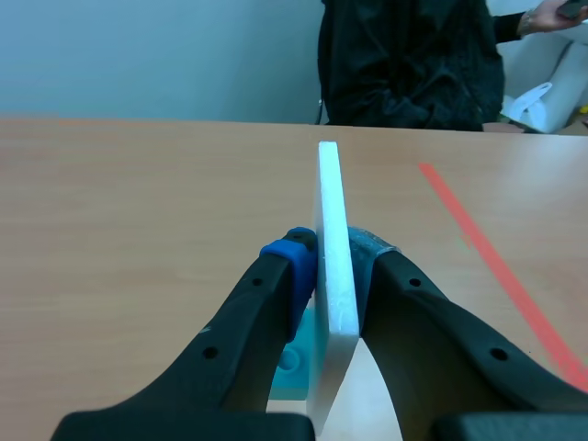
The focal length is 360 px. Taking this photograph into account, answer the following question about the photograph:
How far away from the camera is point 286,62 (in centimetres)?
94.1

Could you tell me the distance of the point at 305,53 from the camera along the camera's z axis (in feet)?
3.087

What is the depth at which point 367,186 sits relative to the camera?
1.271ft

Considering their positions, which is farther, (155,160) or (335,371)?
(155,160)

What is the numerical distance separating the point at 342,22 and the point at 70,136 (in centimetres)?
48.9

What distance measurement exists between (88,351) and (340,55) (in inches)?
25.49

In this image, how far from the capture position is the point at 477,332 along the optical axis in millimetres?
70

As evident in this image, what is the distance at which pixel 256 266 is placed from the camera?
98 mm

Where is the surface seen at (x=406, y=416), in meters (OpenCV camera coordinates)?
(0.027, 0.046, 0.088)

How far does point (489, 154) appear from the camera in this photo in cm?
46.1

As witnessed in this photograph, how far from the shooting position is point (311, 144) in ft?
1.439

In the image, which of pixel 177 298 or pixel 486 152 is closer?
pixel 177 298

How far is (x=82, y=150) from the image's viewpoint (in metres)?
0.391

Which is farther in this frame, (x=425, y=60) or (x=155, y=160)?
(x=425, y=60)

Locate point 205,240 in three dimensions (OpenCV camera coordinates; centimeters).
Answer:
(-7.9, 1.1, 31.1)

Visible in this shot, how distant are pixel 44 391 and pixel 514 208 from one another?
44.0 centimetres

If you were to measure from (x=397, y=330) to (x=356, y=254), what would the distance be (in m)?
0.026

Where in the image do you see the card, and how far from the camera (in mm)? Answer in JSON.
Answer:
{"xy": [332, 220], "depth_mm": 104}
